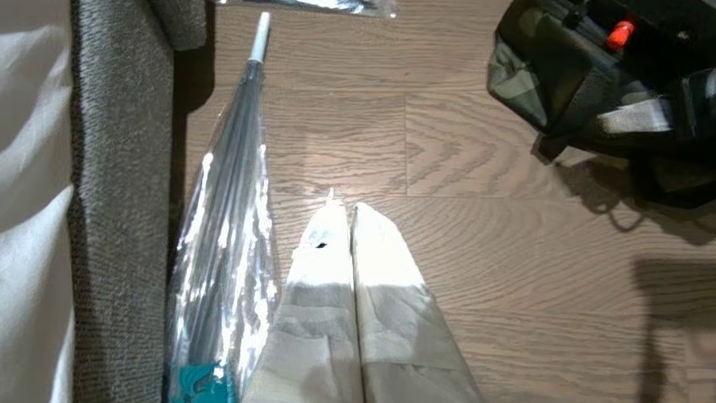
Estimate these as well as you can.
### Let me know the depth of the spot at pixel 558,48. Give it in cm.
Close to 61.9 cm.

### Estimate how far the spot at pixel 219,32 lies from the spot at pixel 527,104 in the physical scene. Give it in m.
0.388 m or so.

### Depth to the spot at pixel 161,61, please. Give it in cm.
About 50.0 cm from the camera.

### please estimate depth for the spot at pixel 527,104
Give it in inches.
Depth: 27.3 in.

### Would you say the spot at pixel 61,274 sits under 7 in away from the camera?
nope

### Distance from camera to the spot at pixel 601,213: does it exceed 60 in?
nope

